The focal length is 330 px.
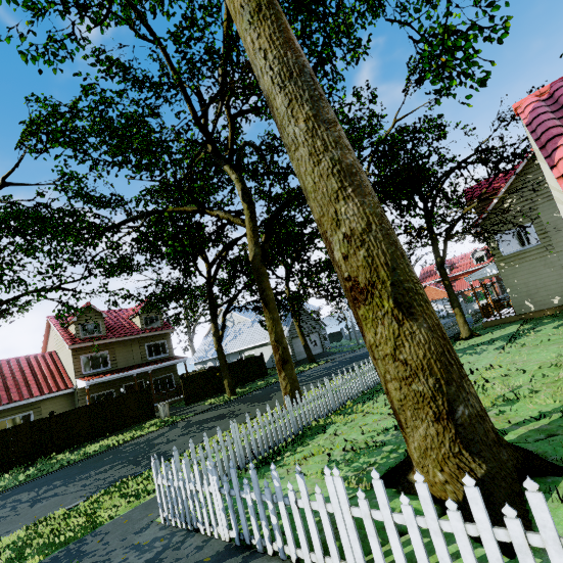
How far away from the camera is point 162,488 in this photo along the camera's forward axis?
6034 millimetres

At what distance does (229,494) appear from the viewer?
476 centimetres

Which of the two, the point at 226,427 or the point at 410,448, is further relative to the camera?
the point at 226,427

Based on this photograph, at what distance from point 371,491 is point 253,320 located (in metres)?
36.2

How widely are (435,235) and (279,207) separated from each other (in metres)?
9.79

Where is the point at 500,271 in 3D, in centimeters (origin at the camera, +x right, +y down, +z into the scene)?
(1392, -67, 2091)

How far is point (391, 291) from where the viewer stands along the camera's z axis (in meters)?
4.49

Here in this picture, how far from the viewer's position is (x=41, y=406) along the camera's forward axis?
22.6m

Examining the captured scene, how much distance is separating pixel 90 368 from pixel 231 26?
945 inches

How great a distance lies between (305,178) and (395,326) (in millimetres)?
2635

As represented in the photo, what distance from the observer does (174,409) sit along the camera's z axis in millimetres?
23791

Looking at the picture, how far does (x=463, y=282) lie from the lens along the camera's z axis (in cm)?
5573

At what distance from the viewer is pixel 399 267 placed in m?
4.58

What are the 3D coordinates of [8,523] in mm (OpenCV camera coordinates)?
(-7281, 6448, 8737)

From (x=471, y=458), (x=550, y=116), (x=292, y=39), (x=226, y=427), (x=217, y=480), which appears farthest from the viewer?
(x=226, y=427)

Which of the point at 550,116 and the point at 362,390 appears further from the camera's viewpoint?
the point at 362,390

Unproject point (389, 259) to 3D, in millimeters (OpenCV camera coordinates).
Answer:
(1521, -321, 4607)

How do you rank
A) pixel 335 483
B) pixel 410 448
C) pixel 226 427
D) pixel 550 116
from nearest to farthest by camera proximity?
pixel 335 483 < pixel 410 448 < pixel 550 116 < pixel 226 427

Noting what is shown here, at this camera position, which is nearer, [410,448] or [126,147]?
[410,448]

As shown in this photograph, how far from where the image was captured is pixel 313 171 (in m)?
5.06

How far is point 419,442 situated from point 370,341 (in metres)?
1.41

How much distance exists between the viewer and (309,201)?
5432 millimetres

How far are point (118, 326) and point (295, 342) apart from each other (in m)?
17.1
